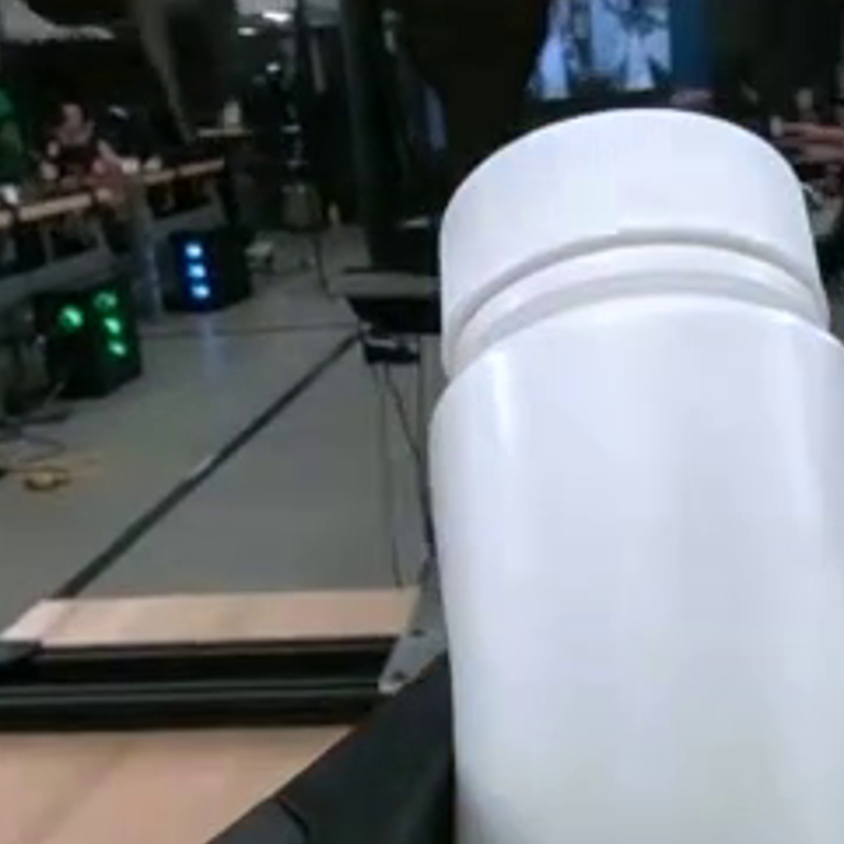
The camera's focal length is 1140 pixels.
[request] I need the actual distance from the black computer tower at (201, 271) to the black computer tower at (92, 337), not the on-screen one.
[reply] Approx. 91.6 cm.
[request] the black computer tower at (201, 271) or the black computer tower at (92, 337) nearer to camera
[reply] The black computer tower at (92, 337).
